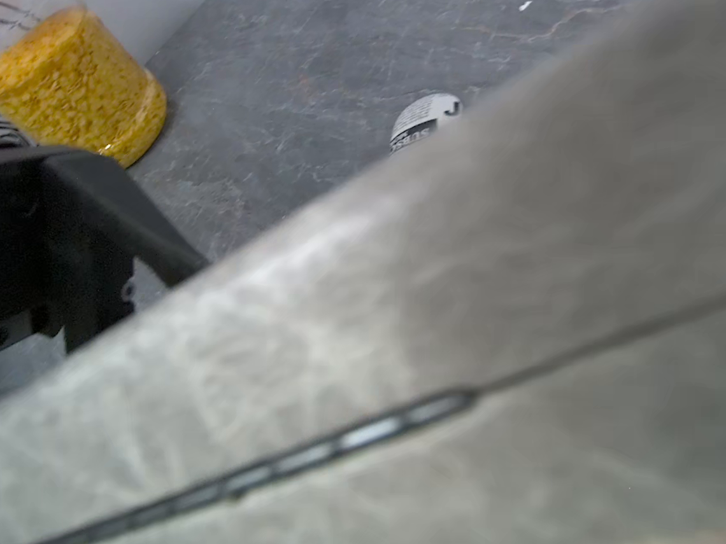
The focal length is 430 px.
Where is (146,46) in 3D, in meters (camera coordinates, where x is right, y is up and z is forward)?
(-0.310, 0.304, 0.615)

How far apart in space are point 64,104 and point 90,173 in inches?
14.65

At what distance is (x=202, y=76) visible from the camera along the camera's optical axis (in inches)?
20.21

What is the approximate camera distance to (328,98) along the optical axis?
0.42 m

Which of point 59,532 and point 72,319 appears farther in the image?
point 72,319

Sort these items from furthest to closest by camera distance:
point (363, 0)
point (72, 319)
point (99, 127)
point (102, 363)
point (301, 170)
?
point (363, 0), point (99, 127), point (301, 170), point (72, 319), point (102, 363)

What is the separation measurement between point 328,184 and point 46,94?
0.904 ft

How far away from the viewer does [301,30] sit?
487 millimetres

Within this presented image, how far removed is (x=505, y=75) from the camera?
14.14 inches

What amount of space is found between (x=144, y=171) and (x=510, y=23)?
1.314ft

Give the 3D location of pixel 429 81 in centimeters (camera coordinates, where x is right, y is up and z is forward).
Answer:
(6.2, 16.4, 38.5)

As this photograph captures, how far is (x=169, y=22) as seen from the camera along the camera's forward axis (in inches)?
24.56

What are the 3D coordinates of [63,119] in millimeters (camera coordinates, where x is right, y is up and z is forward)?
(-291, 140, 421)

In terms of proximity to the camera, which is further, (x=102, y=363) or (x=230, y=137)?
(x=230, y=137)

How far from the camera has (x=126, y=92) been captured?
44.9cm

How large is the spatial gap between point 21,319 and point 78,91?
0.36 m

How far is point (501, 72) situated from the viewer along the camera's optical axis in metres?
0.36

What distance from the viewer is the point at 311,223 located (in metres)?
0.04

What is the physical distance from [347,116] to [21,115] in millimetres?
308

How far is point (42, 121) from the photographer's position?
41.7 cm

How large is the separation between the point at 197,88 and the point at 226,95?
5.1 cm

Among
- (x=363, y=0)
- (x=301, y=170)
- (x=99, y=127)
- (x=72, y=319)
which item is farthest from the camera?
(x=363, y=0)

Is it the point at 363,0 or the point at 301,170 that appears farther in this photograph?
the point at 363,0
